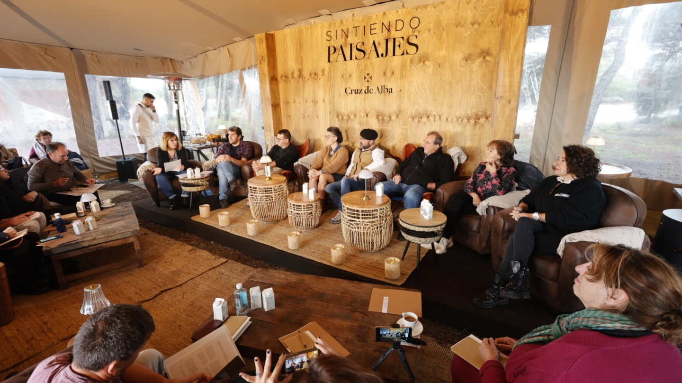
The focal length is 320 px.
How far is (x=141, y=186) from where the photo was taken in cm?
611

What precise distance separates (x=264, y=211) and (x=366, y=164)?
1.33 m

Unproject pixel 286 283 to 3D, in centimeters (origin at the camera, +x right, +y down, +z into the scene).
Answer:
(-34, 57, 198)

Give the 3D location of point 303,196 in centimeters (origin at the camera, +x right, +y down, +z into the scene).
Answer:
(-40, 5, 344)

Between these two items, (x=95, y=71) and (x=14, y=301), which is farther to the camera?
(x=95, y=71)

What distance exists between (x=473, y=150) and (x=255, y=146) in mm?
2994

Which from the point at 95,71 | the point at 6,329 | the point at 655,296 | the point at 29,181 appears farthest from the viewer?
the point at 95,71

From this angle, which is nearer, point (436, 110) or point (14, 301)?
point (14, 301)

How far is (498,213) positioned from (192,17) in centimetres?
505

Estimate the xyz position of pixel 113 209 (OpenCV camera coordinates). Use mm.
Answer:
(-2446, 191, 3461)

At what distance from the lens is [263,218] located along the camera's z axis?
3.72m

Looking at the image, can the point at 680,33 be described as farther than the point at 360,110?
No

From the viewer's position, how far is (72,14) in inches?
181

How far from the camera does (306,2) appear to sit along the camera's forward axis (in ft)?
13.7

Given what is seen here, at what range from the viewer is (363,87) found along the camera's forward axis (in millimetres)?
4172

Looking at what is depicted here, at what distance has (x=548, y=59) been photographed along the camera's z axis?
11.0 feet

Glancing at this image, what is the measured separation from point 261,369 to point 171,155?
399 cm

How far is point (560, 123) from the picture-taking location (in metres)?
3.37

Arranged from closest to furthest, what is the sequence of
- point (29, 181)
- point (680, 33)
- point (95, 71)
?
point (680, 33), point (29, 181), point (95, 71)

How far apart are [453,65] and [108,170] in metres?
7.10

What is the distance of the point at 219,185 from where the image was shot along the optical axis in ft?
15.0

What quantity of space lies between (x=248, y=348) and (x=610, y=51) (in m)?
3.90

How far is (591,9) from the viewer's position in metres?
3.02
